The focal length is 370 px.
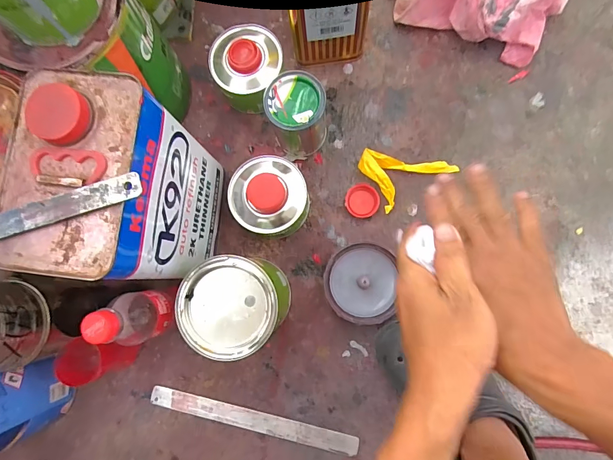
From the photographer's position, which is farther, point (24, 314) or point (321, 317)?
point (321, 317)

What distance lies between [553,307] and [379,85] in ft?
1.325

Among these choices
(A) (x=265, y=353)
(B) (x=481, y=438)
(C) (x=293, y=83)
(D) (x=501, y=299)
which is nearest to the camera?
(D) (x=501, y=299)

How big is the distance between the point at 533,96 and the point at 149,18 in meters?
0.524

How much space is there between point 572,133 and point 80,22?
62.9 centimetres

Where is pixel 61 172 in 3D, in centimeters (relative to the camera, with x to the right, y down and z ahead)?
(-19.6, -4.6, 29.6)

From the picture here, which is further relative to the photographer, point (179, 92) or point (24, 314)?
point (179, 92)

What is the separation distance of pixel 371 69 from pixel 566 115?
0.286 m

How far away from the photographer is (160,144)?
337 mm

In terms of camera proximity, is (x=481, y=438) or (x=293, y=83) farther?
(x=293, y=83)

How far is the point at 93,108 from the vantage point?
30.3cm

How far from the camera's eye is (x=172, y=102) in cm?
51.5

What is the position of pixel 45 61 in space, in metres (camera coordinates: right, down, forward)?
(-0.274, -0.177, 0.387)

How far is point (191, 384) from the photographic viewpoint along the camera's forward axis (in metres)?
0.516

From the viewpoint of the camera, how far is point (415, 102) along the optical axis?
550 mm

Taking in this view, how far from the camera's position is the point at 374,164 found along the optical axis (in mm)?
512

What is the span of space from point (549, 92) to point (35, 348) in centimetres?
73.8

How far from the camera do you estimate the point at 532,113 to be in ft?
1.730

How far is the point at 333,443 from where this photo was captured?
0.488 meters

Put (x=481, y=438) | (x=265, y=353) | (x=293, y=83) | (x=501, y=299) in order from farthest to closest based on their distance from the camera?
(x=265, y=353)
(x=293, y=83)
(x=481, y=438)
(x=501, y=299)

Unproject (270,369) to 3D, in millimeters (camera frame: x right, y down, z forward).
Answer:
(-49, 191, 506)

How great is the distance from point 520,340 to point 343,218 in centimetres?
29.8

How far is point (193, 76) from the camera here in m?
0.576
